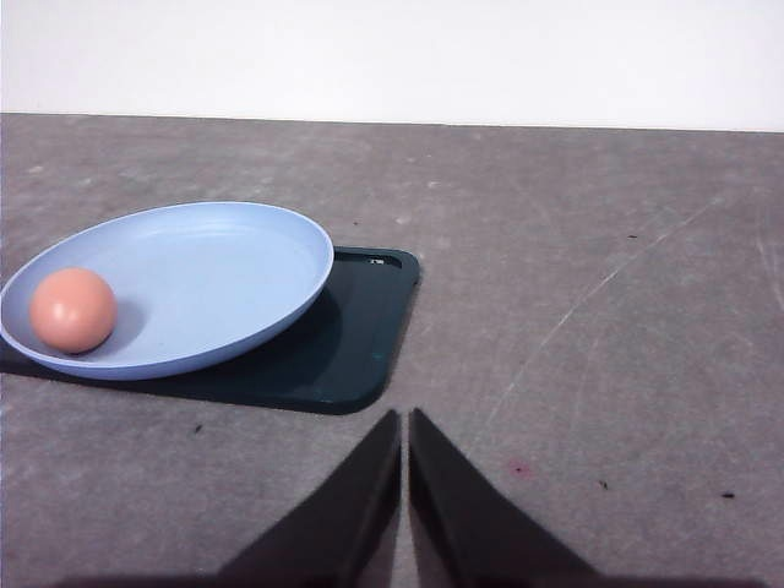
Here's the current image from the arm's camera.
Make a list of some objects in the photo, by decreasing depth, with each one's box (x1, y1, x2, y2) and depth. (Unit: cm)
light blue oval plate: [0, 202, 333, 380]; 37.7 cm
black tray: [0, 247, 419, 414]; 31.9 cm
orange ball: [28, 267, 116, 353]; 30.0 cm

